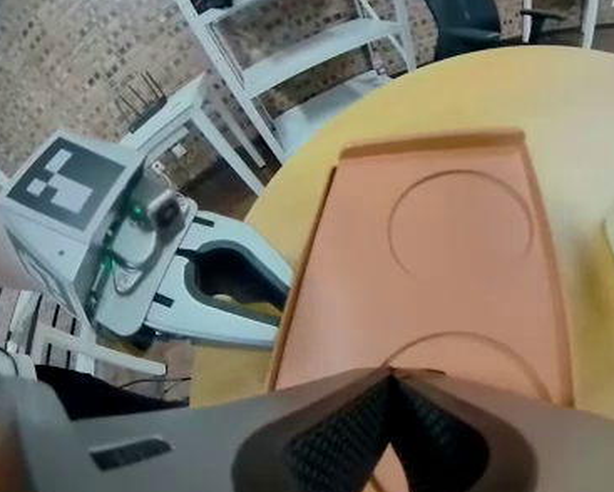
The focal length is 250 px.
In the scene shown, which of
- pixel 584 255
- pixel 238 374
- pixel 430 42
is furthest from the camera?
pixel 430 42

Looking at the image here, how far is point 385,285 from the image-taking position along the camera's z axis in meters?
0.117

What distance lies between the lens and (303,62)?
1.088 meters

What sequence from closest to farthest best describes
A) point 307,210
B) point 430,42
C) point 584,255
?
1. point 584,255
2. point 307,210
3. point 430,42

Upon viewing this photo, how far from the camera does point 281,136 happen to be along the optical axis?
162.3cm

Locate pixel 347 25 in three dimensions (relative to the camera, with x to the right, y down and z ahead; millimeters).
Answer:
(152, -1400, 1303)

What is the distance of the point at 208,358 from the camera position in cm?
24.5

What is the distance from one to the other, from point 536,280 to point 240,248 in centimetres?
18.3

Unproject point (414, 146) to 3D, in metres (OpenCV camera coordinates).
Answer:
(0.067, -0.067, 0.149)

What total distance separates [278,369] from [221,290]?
0.381 feet

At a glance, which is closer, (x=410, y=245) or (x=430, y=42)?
(x=410, y=245)

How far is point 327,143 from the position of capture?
1.096 feet

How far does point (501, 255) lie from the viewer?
9.1cm

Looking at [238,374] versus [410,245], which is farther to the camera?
[238,374]

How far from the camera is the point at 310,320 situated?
129 millimetres

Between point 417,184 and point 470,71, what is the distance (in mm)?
338

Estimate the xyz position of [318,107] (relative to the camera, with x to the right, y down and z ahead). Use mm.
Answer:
(38, -949, 1640)

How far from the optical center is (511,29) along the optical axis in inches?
53.18

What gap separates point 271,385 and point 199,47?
2051 millimetres

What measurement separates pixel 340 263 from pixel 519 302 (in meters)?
0.091

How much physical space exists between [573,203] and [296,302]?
23.2cm

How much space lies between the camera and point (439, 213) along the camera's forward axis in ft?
0.393

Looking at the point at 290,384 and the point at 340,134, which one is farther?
the point at 340,134
